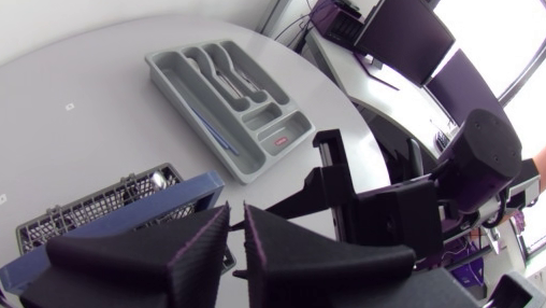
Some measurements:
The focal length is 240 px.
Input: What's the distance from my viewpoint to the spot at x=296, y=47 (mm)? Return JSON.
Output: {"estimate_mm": 1460}
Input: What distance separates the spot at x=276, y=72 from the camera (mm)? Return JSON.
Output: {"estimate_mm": 758}
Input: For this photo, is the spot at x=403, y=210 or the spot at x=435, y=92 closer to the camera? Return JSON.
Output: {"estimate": "spot at x=403, y=210"}
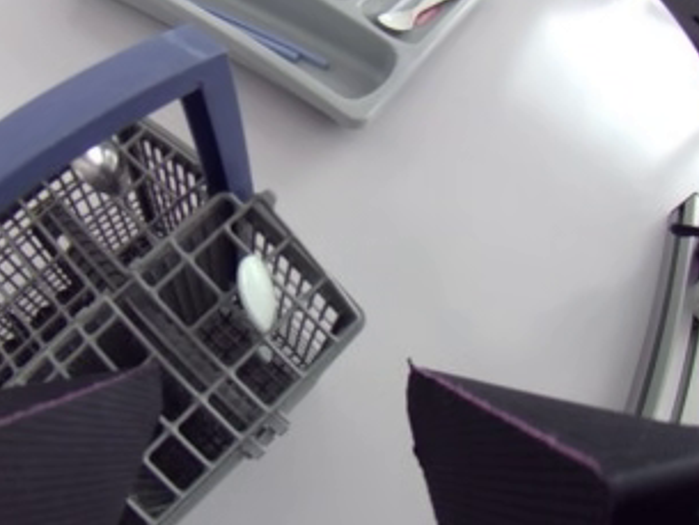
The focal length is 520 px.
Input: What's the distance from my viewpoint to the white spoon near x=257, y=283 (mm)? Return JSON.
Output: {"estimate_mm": 159}
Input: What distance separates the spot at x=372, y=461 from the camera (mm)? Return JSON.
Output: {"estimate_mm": 285}
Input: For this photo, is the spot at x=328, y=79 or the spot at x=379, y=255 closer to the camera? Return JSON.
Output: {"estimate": "spot at x=379, y=255"}
